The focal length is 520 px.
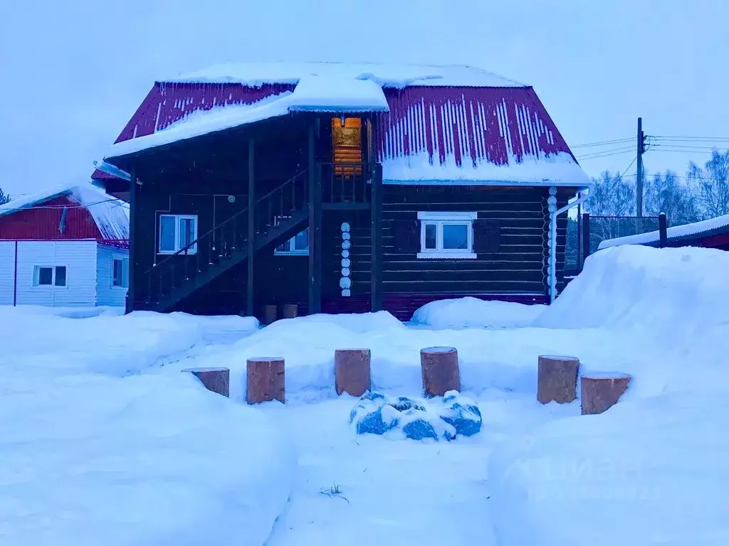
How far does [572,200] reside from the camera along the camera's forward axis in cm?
1323

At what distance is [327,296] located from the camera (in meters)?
12.8

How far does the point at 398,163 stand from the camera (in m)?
12.8

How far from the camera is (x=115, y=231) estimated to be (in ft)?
70.6

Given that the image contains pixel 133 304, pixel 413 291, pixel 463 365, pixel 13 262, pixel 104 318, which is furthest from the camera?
pixel 13 262

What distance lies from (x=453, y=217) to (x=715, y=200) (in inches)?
1877

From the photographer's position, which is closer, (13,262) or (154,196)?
(154,196)

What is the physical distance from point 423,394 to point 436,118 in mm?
10305

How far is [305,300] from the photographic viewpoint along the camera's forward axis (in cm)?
1313

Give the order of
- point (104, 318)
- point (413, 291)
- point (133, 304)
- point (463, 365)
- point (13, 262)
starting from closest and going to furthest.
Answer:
point (463, 365), point (104, 318), point (133, 304), point (413, 291), point (13, 262)

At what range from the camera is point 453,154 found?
13.0m

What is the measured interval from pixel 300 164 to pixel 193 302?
4.33 metres

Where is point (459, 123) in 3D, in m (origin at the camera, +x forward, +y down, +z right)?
(13.83, -4.01, 2.54)

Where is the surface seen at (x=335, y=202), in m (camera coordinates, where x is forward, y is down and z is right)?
(10.90, -1.48, -0.61)

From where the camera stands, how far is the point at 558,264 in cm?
1321

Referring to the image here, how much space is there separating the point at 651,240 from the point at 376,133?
37.3 feet

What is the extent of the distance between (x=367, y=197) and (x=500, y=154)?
11.8ft

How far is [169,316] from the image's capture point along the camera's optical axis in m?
9.64

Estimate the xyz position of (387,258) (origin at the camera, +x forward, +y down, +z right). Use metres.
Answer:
(12.88, -0.36, 0.58)

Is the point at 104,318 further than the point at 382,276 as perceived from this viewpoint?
No

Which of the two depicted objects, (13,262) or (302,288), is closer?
(302,288)

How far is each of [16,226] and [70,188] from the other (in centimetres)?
258

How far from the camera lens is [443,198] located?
12906mm
